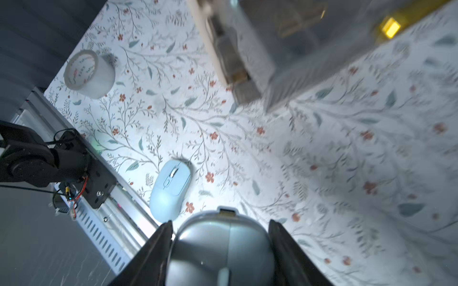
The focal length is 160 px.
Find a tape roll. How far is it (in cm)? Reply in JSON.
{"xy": [89, 73], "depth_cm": 38.4}
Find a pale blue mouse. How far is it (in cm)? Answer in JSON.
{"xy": [170, 190], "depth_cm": 27.6}
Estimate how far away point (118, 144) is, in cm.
35.6
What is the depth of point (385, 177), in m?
0.236
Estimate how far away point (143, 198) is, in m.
0.320
